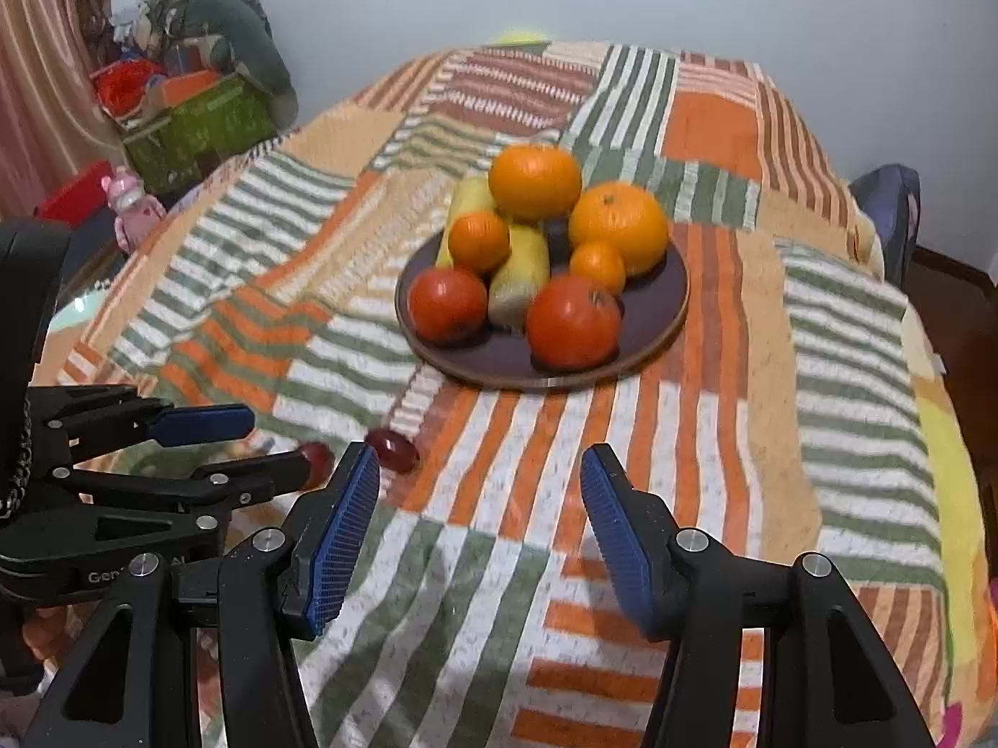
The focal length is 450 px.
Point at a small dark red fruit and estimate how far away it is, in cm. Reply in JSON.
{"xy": [395, 448], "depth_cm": 20.9}
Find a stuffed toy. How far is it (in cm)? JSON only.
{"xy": [139, 212], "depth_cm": 75.1}
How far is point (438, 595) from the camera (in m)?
0.164
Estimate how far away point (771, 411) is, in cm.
21.0
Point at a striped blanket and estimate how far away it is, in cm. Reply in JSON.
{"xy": [479, 667], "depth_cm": 13.5}
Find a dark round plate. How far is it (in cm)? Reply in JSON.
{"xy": [495, 358], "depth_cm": 25.7}
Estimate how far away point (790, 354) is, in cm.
22.6
